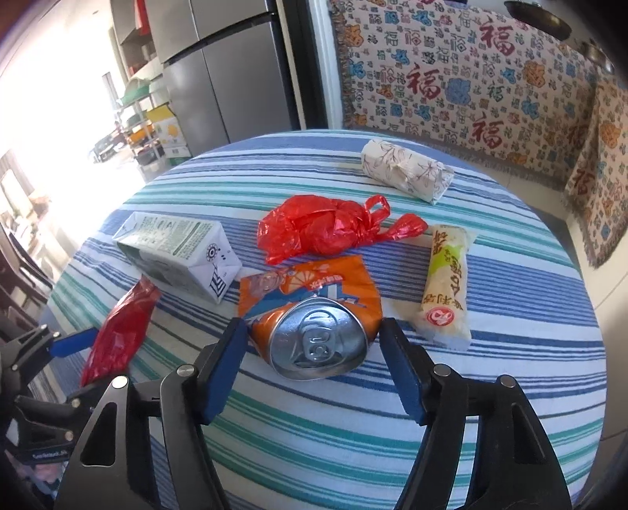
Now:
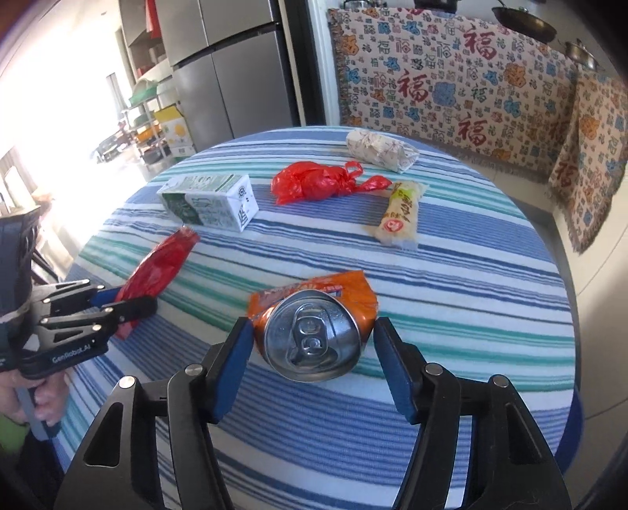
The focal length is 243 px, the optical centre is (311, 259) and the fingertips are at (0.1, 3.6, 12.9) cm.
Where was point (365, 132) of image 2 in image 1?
[388, 146]
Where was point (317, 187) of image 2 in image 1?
[325, 243]
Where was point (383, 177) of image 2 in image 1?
[416, 215]
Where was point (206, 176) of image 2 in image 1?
[167, 219]
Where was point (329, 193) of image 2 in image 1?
[343, 249]
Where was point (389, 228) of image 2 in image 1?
[434, 320]
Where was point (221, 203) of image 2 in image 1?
[182, 273]
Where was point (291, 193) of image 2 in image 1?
[286, 251]
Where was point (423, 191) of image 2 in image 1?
[470, 242]
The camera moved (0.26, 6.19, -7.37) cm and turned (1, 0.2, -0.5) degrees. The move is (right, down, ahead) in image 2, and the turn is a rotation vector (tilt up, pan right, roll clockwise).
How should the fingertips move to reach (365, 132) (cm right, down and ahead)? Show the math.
Match in image 1: (388, 146)
Lens distortion: large, but it mostly cancels out here
With the camera's turn undone = (388, 146) rotated by (-1, -0.2, 0.5) degrees = (387, 152)
Parallax in x = 387 - 365 = 22 px
Pixels from centre = 387 - 311 = 76 px
Depth = (focal length * move right - pixels from centre * move ahead) / parallax = (243 * 0.26 - 76 * (-7.37)) / 22 = (63.18 - (-560.12)) / 22 = 623.3 / 22 = 28.3 cm
Right of the camera ~ 7.1 cm
Down from the camera ~ -16.6 cm
From the fingertips = (right, down, depth) - fingertips = (7.1, -16.6, 28.3) - (0.1, 3.6, 12.9) = (7.0, -20.2, 15.4) cm
Between the fingers? no
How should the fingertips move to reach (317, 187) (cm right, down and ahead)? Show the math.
Match in image 1: (325, 243)
Lens distortion: small
With the camera's turn undone = (325, 243) rotated by (-1, -0.2, 0.5) degrees = (324, 247)
Parallax in y = 247 - 187 = 60 px
Pixels from centre = 247 - 259 = -12 px
Depth = (focal length * move down - pixels from centre * move ahead) / parallax = (243 * 6.19 - (-12) * (-7.37)) / 60 = (1504.17 - 88.44) / 60 = 1415.73 / 60 = 23.6 cm
Right of the camera ~ 0.6 cm
Down from the camera ~ -7.2 cm
From the fingertips = (right, down, depth) - fingertips = (0.6, -7.2, 23.6) - (0.1, 3.6, 12.9) = (0.5, -10.8, 10.7) cm
Between the fingers? no
